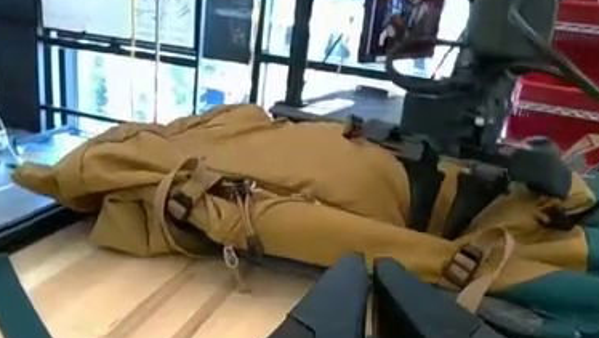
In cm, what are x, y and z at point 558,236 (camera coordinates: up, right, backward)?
(-5.1, 19.5, -37.9)

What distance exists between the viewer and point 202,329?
0.386 metres

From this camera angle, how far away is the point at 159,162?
1.574 ft

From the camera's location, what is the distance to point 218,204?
0.445 meters

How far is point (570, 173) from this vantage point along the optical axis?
1.289 ft

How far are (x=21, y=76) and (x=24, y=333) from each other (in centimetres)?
367.1

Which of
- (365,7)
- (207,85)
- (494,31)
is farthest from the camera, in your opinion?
(207,85)

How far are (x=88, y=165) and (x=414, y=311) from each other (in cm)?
44.4

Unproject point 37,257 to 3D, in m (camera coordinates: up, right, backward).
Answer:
(-0.077, -0.228, -0.457)

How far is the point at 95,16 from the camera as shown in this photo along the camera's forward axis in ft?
11.040

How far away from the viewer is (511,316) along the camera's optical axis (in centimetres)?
35.5

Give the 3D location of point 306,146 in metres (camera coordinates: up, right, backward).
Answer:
(0.020, 0.007, -0.481)

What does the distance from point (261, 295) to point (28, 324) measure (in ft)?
0.573

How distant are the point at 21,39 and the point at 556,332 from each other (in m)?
3.838

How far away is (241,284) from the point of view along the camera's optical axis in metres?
0.444

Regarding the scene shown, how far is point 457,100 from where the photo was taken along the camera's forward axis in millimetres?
402

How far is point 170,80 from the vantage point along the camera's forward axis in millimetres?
3356

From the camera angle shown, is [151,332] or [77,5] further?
[77,5]

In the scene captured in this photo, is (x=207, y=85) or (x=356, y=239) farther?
(x=207, y=85)

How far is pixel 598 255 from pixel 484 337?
1.142 ft

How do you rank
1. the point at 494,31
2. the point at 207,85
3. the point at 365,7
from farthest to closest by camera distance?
the point at 207,85 → the point at 365,7 → the point at 494,31

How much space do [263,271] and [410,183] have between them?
158 millimetres

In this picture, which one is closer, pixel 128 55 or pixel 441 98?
pixel 441 98
